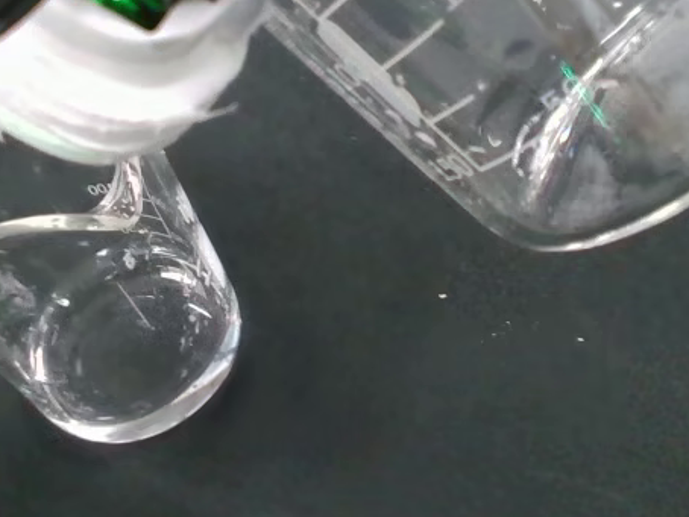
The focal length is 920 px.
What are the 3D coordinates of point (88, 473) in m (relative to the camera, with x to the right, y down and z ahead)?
(-0.070, 0.059, 0.259)

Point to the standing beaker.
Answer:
[79,316]

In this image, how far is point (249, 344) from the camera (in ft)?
0.903

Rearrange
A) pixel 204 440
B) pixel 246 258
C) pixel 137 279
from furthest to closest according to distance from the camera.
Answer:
pixel 246 258 > pixel 204 440 > pixel 137 279

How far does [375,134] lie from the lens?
0.317m

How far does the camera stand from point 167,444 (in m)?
0.260

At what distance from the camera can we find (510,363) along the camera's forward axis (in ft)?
0.846

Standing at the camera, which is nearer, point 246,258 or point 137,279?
point 137,279

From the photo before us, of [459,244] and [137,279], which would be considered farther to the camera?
[459,244]

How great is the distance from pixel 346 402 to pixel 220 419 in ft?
0.118

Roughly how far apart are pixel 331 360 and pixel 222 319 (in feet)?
0.110

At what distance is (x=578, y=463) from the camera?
238 mm

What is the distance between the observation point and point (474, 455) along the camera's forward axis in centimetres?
24.4

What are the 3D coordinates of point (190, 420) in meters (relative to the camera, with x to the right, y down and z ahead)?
(-0.043, 0.046, 0.264)

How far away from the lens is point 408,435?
9.85 inches

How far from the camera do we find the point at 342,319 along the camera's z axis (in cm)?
27.5

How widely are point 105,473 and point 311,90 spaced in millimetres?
154

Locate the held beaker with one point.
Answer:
(563,72)

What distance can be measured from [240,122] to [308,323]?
0.305 feet
